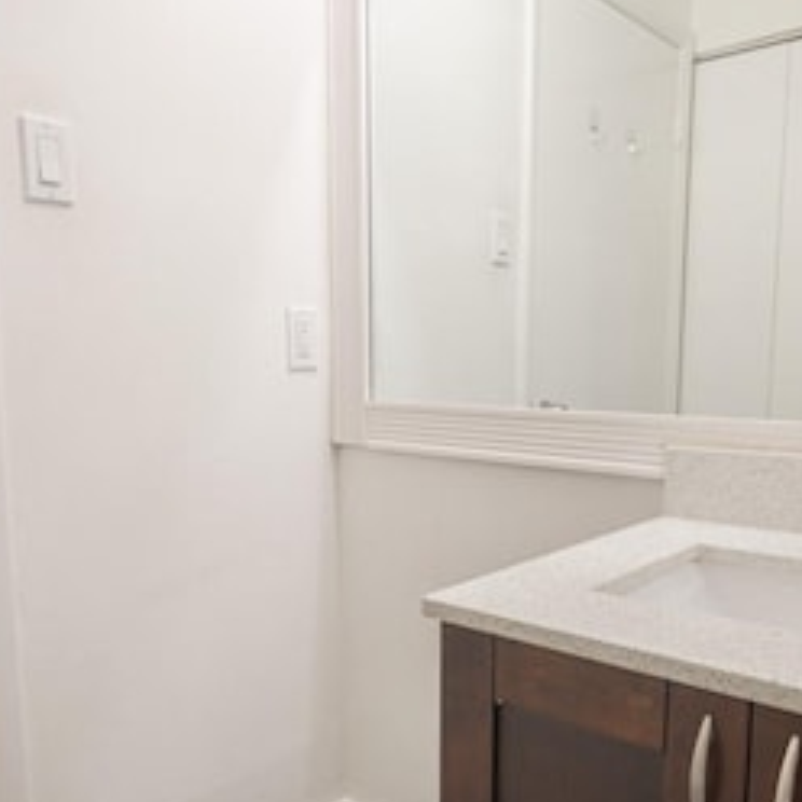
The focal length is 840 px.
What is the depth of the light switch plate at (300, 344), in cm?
166.9
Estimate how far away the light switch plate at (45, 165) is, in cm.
122.9
